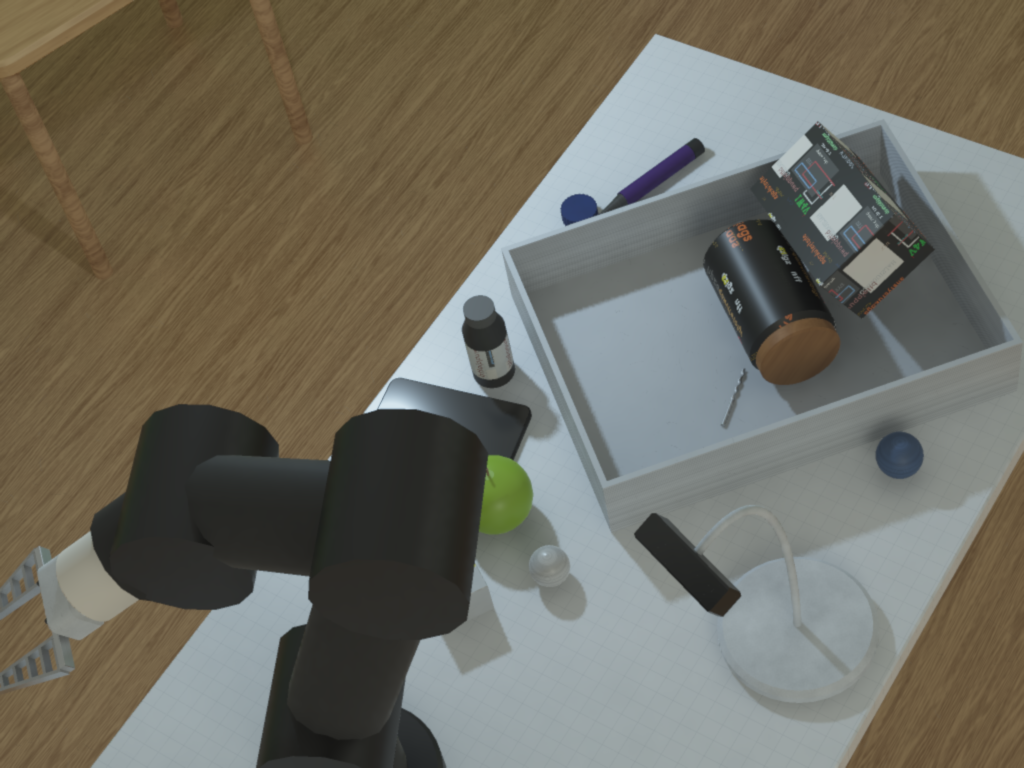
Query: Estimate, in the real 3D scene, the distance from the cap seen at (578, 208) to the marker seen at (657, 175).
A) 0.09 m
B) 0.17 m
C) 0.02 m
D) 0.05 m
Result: A
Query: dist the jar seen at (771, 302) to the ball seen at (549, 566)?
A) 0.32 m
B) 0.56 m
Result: A
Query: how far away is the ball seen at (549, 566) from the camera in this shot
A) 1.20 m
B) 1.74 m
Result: B
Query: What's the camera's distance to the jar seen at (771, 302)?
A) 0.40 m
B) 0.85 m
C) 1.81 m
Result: C
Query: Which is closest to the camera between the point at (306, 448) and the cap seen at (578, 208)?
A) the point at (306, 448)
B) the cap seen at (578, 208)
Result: B
